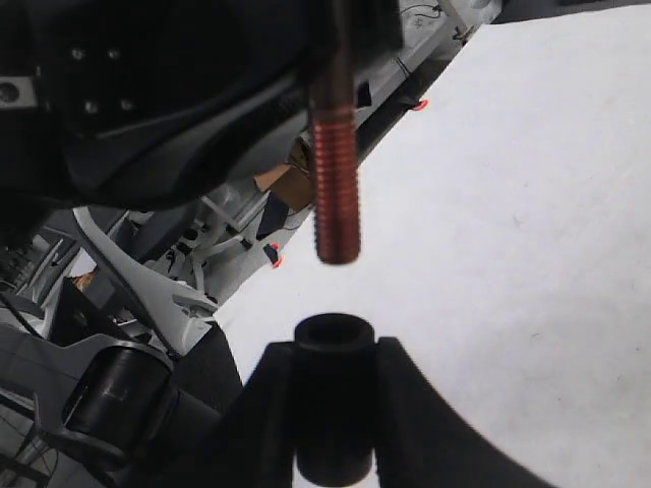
Operator: How far away from the viewer does the sleeve at (333, 390) sit?
Robot: The sleeve at (333, 390) sits 0.101 m from the camera.
Operator: Estimate depth: the spot at pixel (191, 180).
Robot: Looking through the camera, the spot at pixel (191, 180) is about 0.142 m away.
Operator: Measure how far the spot at pixel (191, 180) and the sleeve at (333, 390) are from each other.
Robot: The spot at pixel (191, 180) and the sleeve at (333, 390) are 0.073 m apart.
Operator: Which of the spot at pixel (286, 387) or the spot at pixel (393, 133) is the shorter distance from the camera?
Robot: When the spot at pixel (286, 387) and the spot at pixel (393, 133) are compared by distance to the camera, the closer is the spot at pixel (286, 387).
